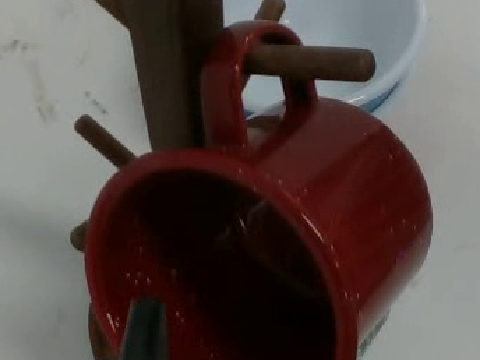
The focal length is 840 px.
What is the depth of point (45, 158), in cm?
57.0
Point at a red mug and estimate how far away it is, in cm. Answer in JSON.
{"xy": [278, 237], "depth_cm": 33.5}
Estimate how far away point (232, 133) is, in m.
0.265
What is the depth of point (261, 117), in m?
0.293
